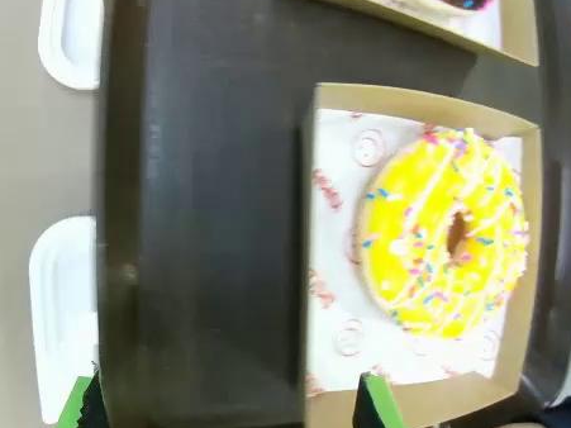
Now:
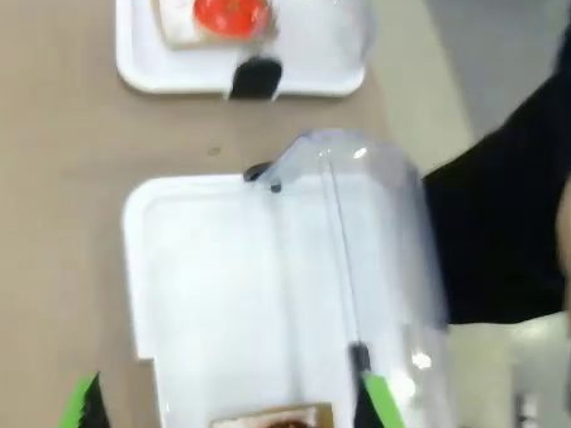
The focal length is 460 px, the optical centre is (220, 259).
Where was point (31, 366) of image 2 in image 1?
out of view
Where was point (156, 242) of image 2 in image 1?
[70, 292]
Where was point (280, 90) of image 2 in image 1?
hidden
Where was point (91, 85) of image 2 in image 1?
[8, 73]
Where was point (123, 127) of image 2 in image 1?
[42, 134]
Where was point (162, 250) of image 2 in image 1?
[77, 300]
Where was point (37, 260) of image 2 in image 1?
out of view
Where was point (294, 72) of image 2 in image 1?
hidden
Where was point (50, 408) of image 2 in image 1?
out of view
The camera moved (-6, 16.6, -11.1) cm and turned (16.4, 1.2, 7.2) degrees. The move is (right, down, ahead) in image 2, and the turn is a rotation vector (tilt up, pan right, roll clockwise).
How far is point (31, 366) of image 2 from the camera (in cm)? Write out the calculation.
Match in image 1: out of view, so can't triangulate
Depth ≈ 42.3 cm
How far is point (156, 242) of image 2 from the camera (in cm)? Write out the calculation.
Match in image 1: (70, 292)
Lens distortion: too large to triangulate
Depth ≈ 46.0 cm
